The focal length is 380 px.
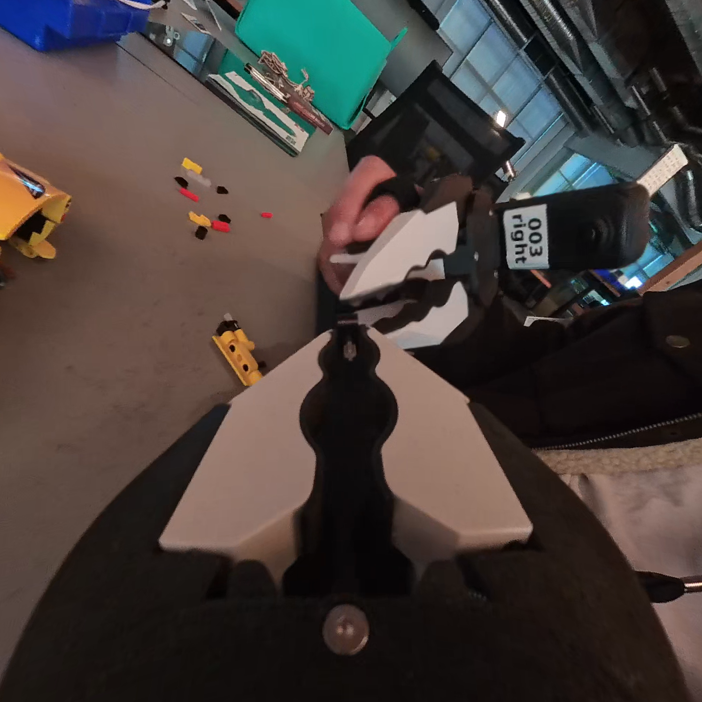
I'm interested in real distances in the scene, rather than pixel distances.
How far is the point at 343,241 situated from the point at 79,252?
0.152 metres

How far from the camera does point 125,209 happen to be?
27.7 centimetres

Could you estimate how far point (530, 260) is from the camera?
251mm

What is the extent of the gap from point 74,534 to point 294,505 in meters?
0.116

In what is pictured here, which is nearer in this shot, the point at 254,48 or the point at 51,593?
the point at 51,593

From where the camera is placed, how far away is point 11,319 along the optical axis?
0.173 m

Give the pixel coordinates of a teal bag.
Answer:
[314, 27]

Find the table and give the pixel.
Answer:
(99, 135)

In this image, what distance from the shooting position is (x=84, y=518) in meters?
0.139

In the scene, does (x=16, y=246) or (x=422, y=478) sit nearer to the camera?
(x=422, y=478)

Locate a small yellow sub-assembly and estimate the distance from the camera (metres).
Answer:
(238,352), 0.241 metres

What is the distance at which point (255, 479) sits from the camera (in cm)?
7.4

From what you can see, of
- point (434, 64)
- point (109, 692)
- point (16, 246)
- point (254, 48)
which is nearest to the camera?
point (109, 692)

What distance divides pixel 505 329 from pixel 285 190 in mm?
336

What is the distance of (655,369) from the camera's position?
29.3 cm

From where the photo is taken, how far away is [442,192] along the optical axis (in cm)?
19.9

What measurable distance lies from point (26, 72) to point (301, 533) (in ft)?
1.414

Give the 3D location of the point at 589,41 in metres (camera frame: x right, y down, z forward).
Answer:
(2.774, -3.556, 4.494)

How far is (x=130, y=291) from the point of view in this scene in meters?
0.228

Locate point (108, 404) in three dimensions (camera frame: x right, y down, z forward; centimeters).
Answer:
(-11.0, 2.5, 17.4)
